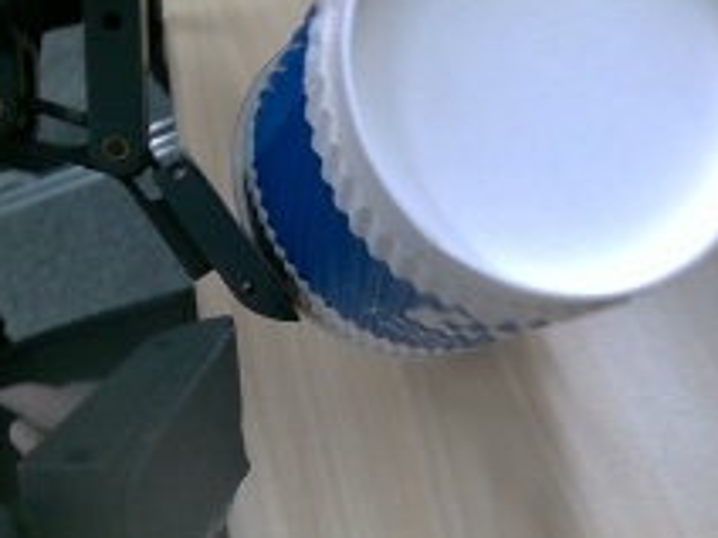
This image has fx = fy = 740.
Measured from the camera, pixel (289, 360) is 218 mm away.
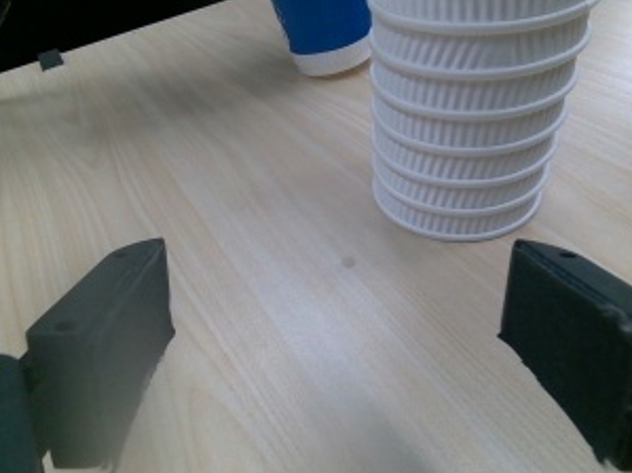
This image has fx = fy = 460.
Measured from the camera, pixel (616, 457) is 73 mm away.
